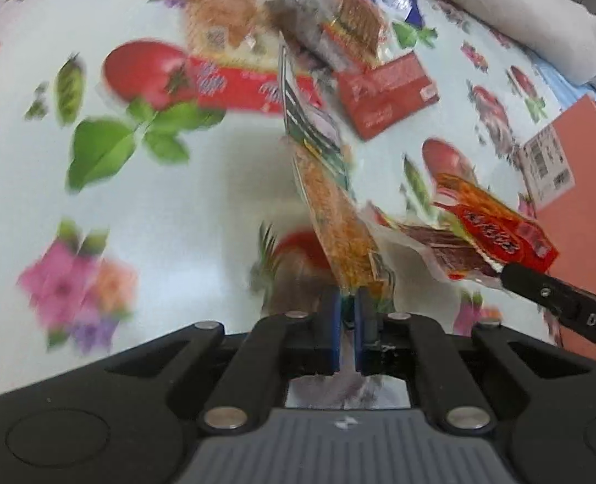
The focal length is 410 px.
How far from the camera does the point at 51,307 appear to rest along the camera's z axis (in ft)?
0.518

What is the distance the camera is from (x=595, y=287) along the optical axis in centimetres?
29.2

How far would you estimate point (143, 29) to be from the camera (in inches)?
9.61

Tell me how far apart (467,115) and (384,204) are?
0.667 feet

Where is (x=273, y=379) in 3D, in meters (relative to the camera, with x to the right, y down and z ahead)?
(-0.005, 0.027, 0.078)

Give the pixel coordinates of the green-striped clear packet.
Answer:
(325,179)

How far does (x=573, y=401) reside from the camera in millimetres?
56

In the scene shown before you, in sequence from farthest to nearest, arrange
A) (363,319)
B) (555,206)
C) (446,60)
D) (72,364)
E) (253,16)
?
1. (446,60)
2. (555,206)
3. (253,16)
4. (72,364)
5. (363,319)

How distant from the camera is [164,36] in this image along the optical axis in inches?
9.86

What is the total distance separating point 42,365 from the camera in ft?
0.483

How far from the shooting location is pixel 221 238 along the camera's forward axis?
0.212 metres

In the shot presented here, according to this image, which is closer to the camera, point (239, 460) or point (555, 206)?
point (239, 460)

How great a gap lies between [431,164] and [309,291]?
0.580 ft

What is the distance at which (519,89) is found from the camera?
520mm

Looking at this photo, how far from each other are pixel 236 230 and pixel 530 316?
25.3 cm

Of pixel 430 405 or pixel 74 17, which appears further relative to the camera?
pixel 74 17

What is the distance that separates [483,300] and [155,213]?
0.772 ft

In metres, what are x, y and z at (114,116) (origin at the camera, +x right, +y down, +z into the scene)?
(-0.106, -0.068, 0.209)
